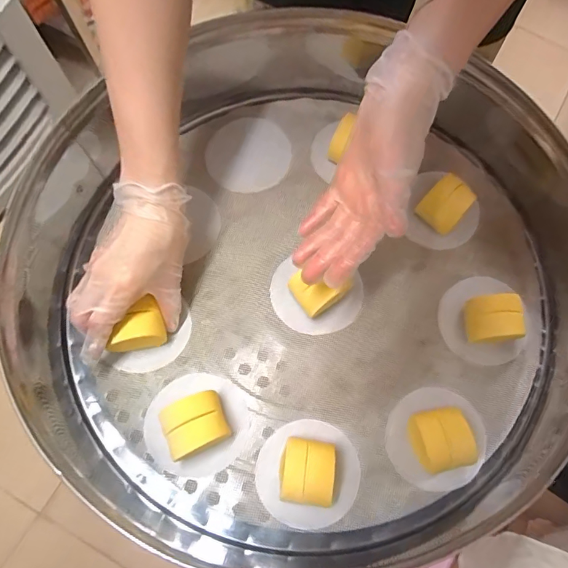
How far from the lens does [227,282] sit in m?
0.463

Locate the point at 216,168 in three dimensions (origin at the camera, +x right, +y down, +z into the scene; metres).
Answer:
(-0.073, -0.127, 0.506)

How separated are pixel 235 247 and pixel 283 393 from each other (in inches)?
6.49

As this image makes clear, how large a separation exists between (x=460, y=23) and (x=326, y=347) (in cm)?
29.2

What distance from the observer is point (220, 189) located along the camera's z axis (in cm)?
50.5

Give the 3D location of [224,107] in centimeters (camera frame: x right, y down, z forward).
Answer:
(-6.8, -20.8, 54.7)

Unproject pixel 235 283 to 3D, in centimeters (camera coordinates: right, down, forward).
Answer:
(-4.9, 0.1, 46.3)

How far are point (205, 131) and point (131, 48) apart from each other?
18.4cm

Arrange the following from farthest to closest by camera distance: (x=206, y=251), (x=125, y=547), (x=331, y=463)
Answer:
(x=125, y=547), (x=206, y=251), (x=331, y=463)

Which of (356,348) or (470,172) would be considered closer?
(356,348)

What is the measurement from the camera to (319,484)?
0.351m

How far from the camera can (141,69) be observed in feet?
1.181

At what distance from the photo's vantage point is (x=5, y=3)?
966mm

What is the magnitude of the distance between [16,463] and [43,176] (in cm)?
82.4

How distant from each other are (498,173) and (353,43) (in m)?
0.228

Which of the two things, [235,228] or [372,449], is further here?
[235,228]

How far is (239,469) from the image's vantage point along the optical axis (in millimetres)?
388

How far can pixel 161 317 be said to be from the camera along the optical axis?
0.420 m

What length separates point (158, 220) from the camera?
0.394 metres

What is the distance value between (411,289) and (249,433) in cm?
22.2

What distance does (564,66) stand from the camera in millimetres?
1346

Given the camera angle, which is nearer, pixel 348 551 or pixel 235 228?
pixel 348 551

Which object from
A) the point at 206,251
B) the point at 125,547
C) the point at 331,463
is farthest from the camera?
the point at 125,547
